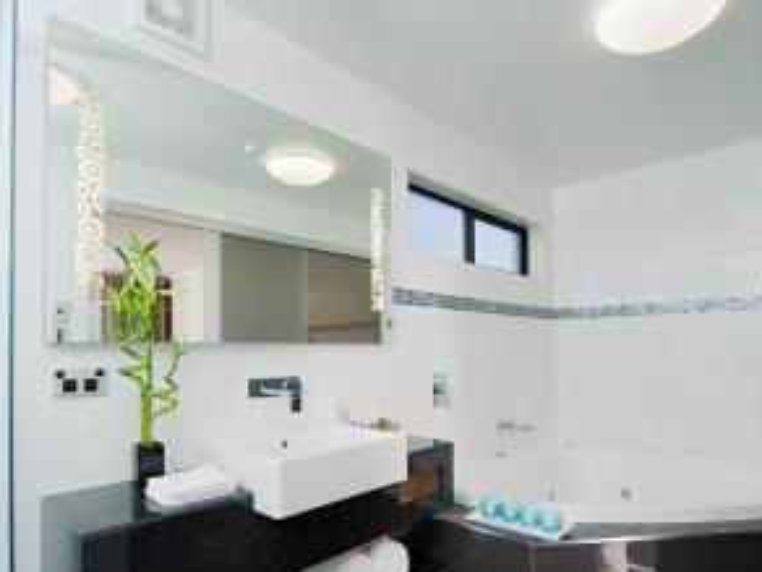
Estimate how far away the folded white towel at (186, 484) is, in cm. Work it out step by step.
Opposite edges: (145, 499), (235, 477)
Real span ≈ 23.4 cm
Span in pixels = √((235 − 145)² + (499 − 477)²) = 93 px
Focal length ≈ 470 px
Depth = focal length × real span / span in pixels = 470 × 23.4 / 93 = 118.3 cm
